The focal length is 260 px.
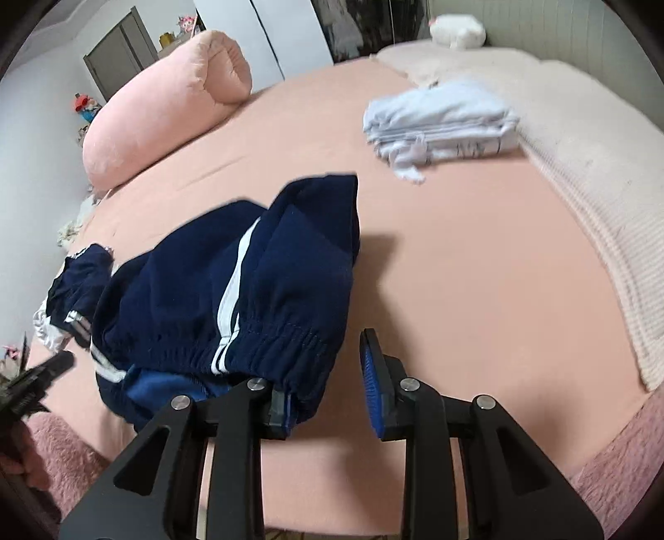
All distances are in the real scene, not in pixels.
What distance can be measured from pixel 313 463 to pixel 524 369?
0.152 metres

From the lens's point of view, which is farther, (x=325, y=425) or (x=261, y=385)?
(x=325, y=425)

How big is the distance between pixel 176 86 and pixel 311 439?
935 mm

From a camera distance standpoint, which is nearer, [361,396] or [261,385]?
[261,385]

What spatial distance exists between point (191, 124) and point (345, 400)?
35.93 inches

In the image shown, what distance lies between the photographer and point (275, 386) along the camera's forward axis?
0.084m

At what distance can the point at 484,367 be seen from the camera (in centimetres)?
13.4

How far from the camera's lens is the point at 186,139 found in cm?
69.0

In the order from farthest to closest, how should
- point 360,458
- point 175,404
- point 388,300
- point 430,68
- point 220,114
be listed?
point 220,114, point 430,68, point 388,300, point 360,458, point 175,404

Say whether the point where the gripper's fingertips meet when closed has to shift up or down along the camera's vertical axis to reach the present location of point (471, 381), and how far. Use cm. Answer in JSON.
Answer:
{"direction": "down", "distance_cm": 3.3}

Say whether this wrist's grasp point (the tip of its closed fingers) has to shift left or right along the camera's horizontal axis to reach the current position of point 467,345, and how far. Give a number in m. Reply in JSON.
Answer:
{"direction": "right", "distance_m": 0.089}

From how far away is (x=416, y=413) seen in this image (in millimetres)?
65

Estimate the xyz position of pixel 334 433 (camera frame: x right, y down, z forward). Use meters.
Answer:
(0.002, 0.105, 0.142)

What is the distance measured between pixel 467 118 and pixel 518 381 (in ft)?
0.896

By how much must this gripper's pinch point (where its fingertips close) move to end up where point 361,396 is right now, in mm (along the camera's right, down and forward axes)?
(19, 46, 23)

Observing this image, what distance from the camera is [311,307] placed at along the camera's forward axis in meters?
0.114

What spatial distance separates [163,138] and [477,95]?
92.3 centimetres

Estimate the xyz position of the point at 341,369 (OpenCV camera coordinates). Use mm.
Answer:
(7, 67, 167)

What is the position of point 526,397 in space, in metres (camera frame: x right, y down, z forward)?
(0.125, 0.081, 0.112)

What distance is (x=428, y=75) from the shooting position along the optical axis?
1.390ft

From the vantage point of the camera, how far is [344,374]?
0.164 meters

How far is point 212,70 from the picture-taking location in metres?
0.564

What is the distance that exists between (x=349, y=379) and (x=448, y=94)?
0.326m

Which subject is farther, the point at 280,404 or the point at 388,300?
the point at 388,300

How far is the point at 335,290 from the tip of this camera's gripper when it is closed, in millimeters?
29

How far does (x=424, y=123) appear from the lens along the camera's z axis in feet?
0.814

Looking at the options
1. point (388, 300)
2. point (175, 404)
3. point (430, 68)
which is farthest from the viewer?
point (430, 68)
